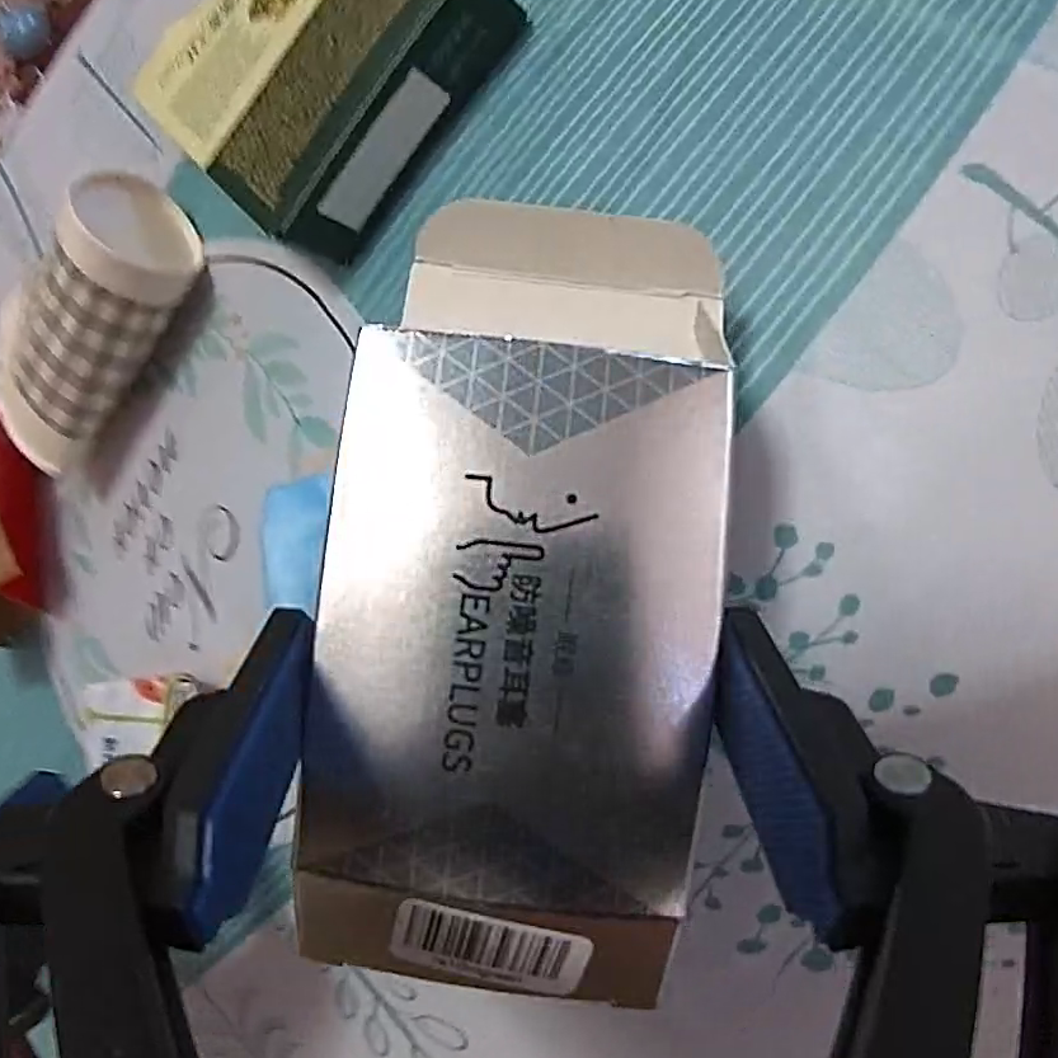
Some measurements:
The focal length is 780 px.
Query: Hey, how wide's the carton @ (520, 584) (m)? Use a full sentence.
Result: The carton @ (520, 584) is roughly 0.058 m across.
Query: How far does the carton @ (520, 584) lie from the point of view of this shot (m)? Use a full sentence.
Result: The estimated depth of the carton @ (520, 584) from the camera is 0.110 m.
